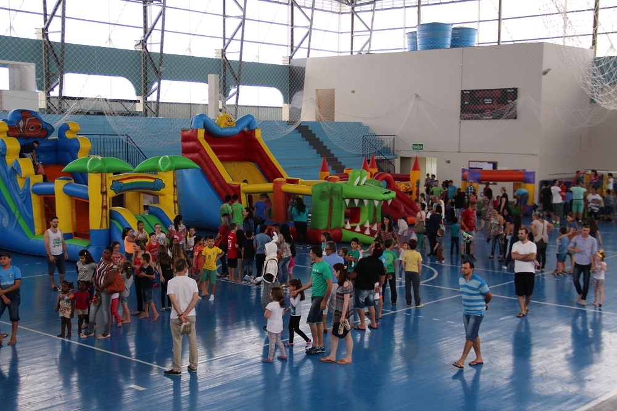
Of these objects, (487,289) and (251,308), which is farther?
(251,308)

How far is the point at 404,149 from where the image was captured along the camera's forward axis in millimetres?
28422

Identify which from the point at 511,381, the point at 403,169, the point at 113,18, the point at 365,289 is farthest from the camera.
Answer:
the point at 403,169

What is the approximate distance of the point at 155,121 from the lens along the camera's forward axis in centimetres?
2275

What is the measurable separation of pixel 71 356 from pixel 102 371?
0.75 meters

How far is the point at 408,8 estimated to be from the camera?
30219mm

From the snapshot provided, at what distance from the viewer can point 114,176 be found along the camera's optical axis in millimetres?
13656

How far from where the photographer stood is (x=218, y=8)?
27125mm

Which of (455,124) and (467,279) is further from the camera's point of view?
(455,124)

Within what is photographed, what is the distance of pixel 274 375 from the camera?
7.85 metres

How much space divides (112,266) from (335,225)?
7985 millimetres

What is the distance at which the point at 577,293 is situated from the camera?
11.5 m

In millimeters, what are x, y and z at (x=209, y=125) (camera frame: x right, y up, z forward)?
(-2692, 2172, 18578)

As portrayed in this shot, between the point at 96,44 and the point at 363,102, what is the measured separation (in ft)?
36.8

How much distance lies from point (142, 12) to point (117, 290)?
18157mm

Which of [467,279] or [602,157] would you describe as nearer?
[467,279]

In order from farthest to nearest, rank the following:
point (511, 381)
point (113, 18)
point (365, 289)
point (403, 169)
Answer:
1. point (403, 169)
2. point (113, 18)
3. point (365, 289)
4. point (511, 381)

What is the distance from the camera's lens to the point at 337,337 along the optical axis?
8.14 m

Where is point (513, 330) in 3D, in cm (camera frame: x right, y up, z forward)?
(292, -178, 973)

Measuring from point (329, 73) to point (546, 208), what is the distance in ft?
41.2

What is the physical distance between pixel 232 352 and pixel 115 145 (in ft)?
47.4

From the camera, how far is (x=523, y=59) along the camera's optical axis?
24469 millimetres

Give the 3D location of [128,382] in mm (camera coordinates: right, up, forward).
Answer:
(-1992, -1957, 7566)
